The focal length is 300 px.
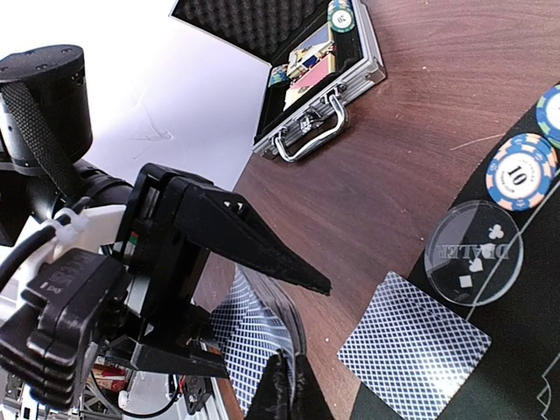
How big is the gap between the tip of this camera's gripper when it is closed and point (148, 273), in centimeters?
7.2

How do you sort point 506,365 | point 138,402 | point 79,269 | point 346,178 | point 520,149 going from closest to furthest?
point 79,269 → point 506,365 → point 520,149 → point 346,178 → point 138,402

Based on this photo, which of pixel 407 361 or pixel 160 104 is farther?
pixel 160 104

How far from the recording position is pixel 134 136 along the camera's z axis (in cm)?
46.7

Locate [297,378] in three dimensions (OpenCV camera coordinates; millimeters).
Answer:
(4, 48, 74)

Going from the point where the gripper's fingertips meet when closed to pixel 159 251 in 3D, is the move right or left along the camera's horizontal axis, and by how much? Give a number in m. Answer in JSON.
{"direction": "left", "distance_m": 0.055}

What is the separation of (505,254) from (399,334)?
81 millimetres

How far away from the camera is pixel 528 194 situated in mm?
120

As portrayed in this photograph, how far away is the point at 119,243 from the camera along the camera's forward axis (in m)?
0.121

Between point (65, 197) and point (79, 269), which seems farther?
point (65, 197)

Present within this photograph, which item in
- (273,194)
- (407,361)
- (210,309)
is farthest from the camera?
(210,309)

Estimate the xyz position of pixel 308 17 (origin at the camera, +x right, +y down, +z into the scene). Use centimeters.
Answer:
(3.9, -30.7, 41.2)

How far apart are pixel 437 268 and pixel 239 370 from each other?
0.122 meters

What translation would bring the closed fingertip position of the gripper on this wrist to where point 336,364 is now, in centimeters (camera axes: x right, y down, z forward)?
(3.7, 6.2, 10.5)

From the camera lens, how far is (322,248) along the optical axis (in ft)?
0.857

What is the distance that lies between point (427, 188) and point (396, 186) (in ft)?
0.093

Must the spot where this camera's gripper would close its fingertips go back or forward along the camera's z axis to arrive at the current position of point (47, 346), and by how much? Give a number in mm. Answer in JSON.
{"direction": "back", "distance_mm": 46}

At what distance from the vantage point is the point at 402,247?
0.639 ft

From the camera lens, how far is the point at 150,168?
123mm

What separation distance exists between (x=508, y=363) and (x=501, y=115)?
0.154 metres

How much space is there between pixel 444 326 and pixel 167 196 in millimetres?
158

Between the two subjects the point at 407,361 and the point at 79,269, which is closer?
the point at 79,269

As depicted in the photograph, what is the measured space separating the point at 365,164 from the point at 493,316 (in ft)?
0.554

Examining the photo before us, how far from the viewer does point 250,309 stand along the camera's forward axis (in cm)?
12.1

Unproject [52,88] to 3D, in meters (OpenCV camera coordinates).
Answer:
(-0.107, -0.055, 0.100)

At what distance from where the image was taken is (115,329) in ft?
0.417

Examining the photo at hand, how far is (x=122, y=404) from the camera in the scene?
2.024 feet
